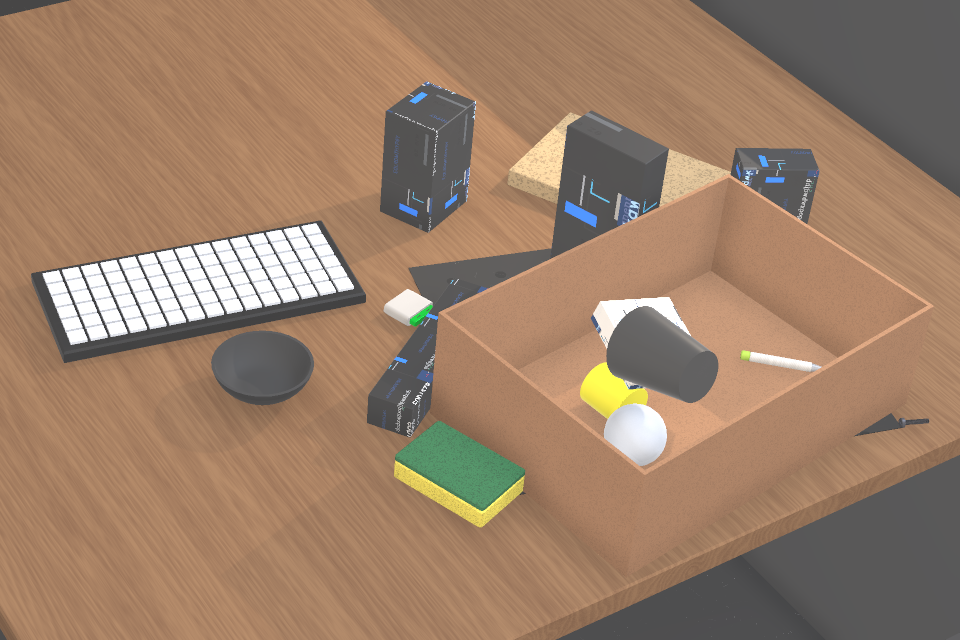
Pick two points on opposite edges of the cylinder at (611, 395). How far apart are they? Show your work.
True size ≈ 3.6 cm
Edge pixels: (600, 412), (622, 380)
Apparent size = √((622 − 600)² + (412 − 380)²) = 39 px
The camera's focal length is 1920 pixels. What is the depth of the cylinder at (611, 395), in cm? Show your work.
Depth = focal length × true size / apparent size = 1920 × 3.6 / 39 = 177.2 cm
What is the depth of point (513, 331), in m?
1.79
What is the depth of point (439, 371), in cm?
173.8
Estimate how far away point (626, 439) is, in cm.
170.3
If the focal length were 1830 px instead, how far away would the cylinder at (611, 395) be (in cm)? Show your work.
Depth = focal length × true size / apparent size = 1830 × 3.6 / 39 = 168.9 cm
